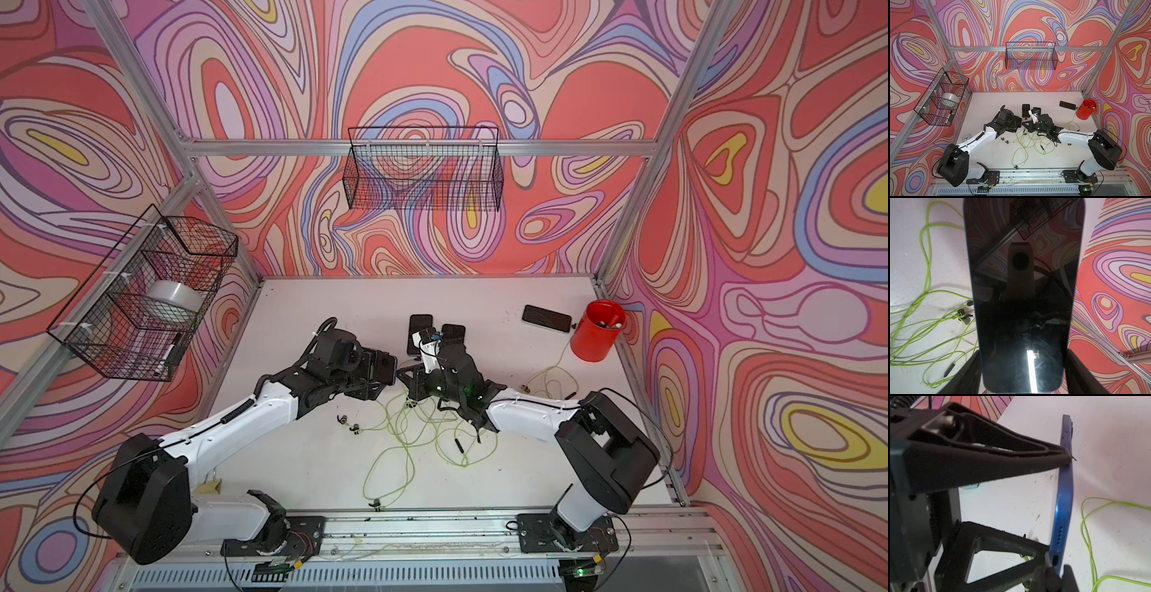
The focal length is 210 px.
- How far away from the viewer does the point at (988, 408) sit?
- Roughly 61.6 cm
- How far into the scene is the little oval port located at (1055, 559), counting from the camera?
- Roughly 11.4 cm
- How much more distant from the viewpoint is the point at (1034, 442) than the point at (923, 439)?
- Roughly 2.8 cm
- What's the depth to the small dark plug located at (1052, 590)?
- Roughly 8.4 cm
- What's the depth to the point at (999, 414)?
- Roughly 63.5 cm
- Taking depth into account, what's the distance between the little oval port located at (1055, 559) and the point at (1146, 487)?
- Roughly 16.9 cm
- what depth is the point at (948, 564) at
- Roughly 15.9 cm
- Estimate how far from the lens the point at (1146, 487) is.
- Roughly 22.0 cm
